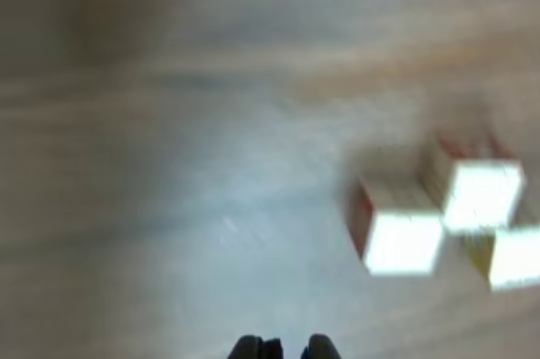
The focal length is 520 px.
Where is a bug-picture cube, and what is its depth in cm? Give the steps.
Location: (395, 222)
Opposite edges: (394, 179), (398, 274)
Apparent size = sqrt((398 - 394)^2 + (274 - 179)^2) = 95 px
Real size ≈ 4.4 cm
Distance from the camera = focal length * real size / apparent size = 520 * 4.4 / 95 = 24.1 cm
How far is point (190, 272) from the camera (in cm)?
25.7
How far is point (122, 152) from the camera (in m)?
0.22
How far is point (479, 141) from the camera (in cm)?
24.0
